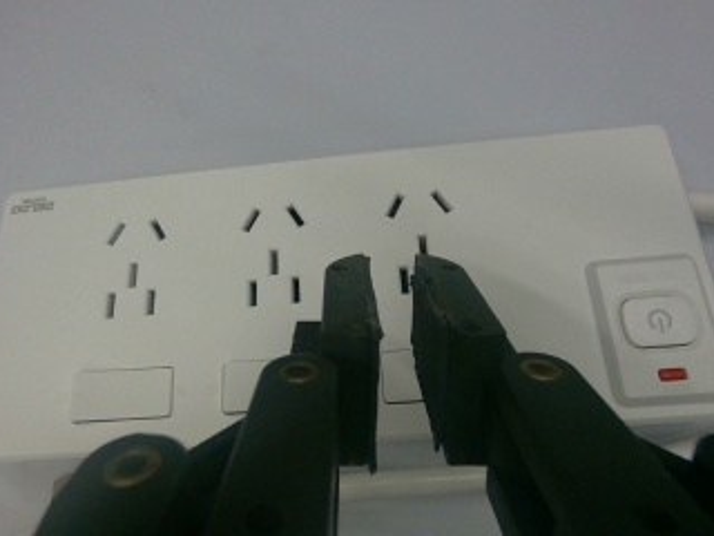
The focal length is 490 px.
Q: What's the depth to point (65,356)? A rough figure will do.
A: 0.14 meters
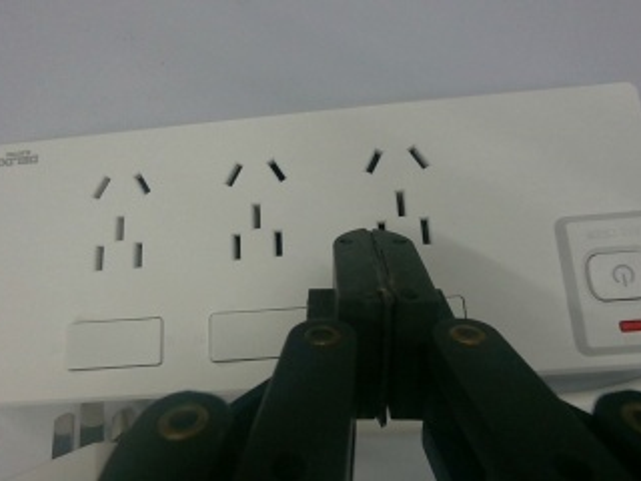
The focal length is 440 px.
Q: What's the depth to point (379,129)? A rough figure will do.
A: 0.14 meters
